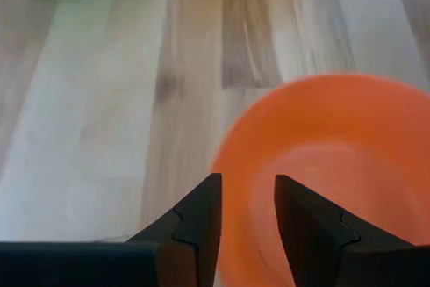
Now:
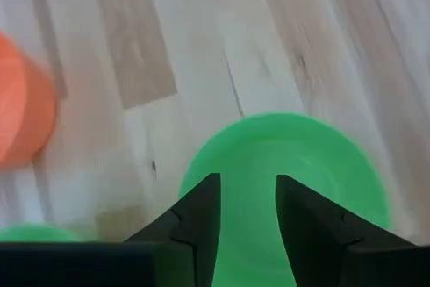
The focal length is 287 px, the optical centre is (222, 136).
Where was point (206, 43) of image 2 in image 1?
[41, 222]
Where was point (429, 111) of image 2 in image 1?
out of view
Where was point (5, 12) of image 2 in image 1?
out of view
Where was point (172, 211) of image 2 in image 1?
on the gripper
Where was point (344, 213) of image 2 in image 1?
on the gripper
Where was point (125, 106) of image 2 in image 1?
out of view
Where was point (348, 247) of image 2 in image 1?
on the gripper
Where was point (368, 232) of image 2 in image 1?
on the gripper
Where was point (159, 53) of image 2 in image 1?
out of view
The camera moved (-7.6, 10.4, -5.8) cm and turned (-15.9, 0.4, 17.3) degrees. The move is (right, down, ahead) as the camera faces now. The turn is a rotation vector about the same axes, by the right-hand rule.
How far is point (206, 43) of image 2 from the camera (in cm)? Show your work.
In image 1: (41, 222)
Lens distortion: small
Without the rotation = (41, 222) rotated by (15.9, -0.4, -17.3) degrees = (70, 188)
Disparity in y = 188 - 43 = 145 px
Pixels from centre = 188 - 136 = 52 px
Depth = (focal length * move down - pixels from centre * move ahead) / disparity = (287 * 10.4 - 52 * (-5.8)) / 145 = (2984.8 - (-301.6)) / 145 = 3286.4 / 145 = 22.7 cm
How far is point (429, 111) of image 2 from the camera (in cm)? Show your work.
In image 1: out of view, so can't triangulate
Depth by eye: about 19.8 cm
